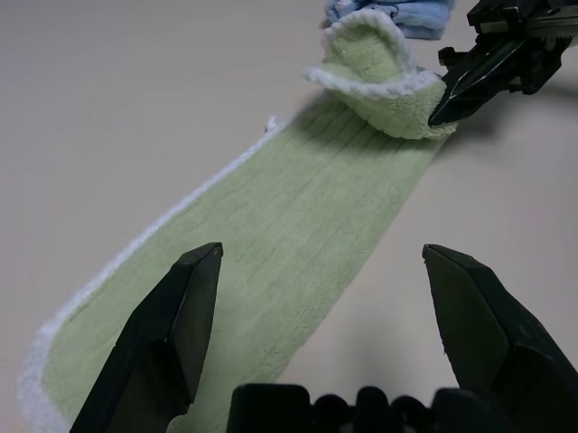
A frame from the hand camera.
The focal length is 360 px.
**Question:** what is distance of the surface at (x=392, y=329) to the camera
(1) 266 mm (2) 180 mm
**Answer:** (2)

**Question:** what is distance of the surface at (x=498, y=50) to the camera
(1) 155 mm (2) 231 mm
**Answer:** (2)

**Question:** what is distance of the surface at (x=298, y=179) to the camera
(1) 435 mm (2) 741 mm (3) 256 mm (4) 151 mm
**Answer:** (3)

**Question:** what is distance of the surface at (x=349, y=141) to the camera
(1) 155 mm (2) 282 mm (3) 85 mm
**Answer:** (2)

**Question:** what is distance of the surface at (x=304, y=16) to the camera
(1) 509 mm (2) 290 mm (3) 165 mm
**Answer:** (1)

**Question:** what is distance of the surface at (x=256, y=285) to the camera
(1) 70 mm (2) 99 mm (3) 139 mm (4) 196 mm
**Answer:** (4)

